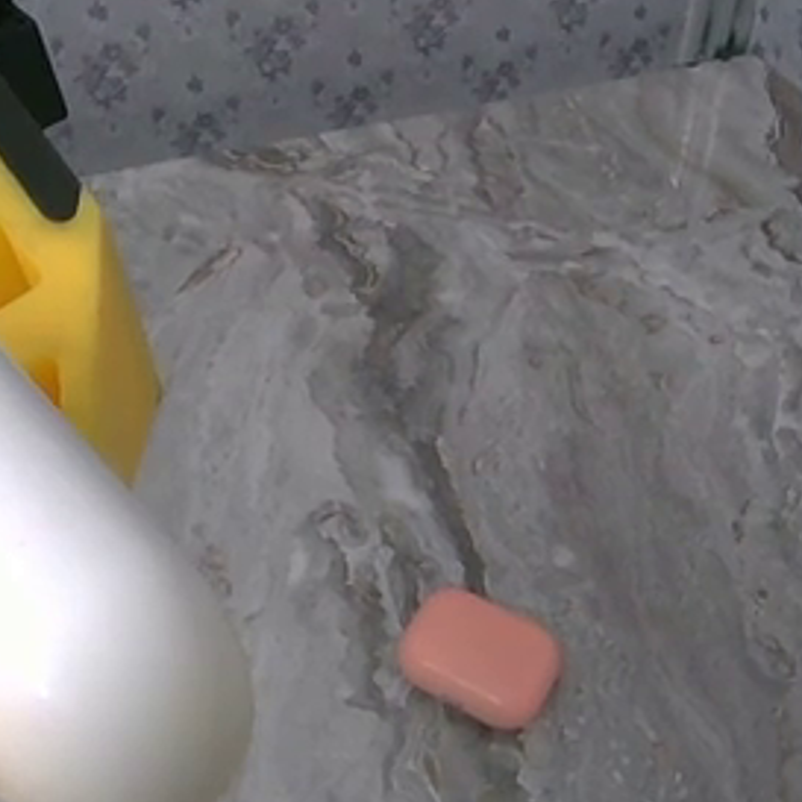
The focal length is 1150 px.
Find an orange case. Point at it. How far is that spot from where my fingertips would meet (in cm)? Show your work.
Where the fingertips would meet: pixel (375, 700), depth ≈ 9.3 cm
Orange case: pixel (480, 656), depth ≈ 44.2 cm
Ahead = object depth - fingertip depth = 44.2 - 9.3 = 34.9 cm
Right of the fingertips ≈ 4.4 cm
Down from the fingertips ≈ 11.5 cm
Total distance = √(ahead² + right² + down²) = √(34.9² + 4.4² + 11.5²) = 37.0 cm
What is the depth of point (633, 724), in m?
0.442
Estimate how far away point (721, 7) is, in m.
0.884
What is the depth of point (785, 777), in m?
0.426
